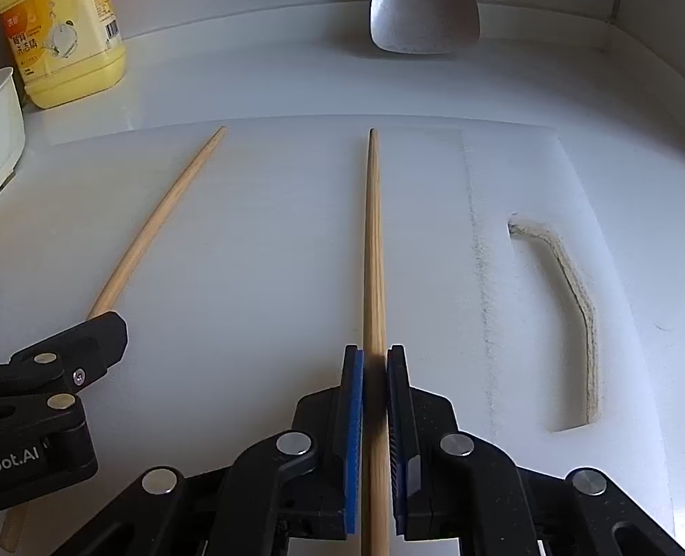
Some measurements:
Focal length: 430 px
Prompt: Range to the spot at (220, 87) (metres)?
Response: ~0.325 m

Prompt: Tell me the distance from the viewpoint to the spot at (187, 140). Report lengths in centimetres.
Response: ~24.6 cm

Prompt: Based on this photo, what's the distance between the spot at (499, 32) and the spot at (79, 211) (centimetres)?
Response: ~41.5 cm

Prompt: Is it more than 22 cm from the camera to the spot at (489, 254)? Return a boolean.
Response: false

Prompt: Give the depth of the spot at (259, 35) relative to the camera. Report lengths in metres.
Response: ~0.397 m

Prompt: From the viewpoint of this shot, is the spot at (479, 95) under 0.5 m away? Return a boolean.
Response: true

